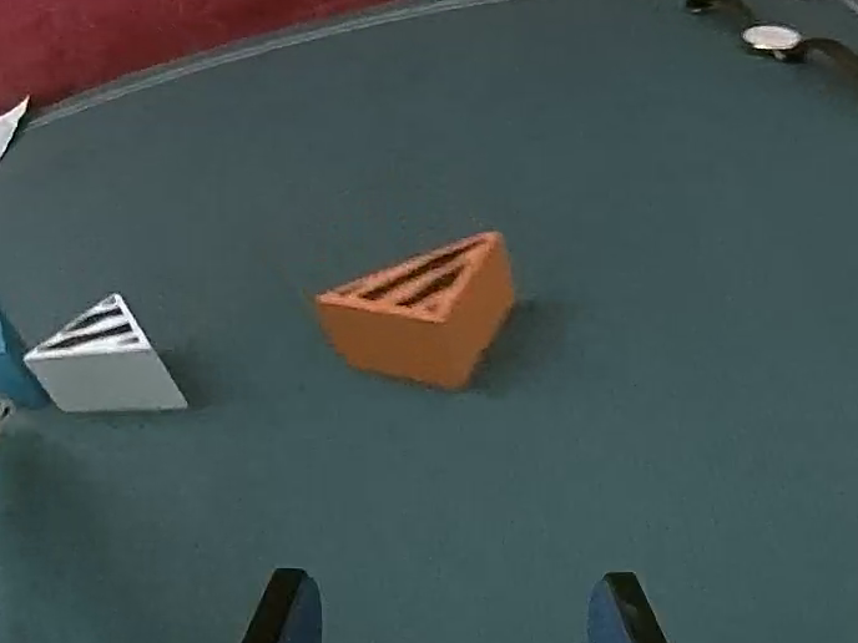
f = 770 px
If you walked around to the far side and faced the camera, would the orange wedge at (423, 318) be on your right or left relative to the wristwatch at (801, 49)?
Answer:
right
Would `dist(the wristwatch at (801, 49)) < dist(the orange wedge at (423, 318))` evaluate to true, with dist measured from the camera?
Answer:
no
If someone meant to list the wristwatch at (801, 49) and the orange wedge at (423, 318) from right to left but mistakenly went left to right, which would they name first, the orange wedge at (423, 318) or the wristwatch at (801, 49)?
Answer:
the orange wedge
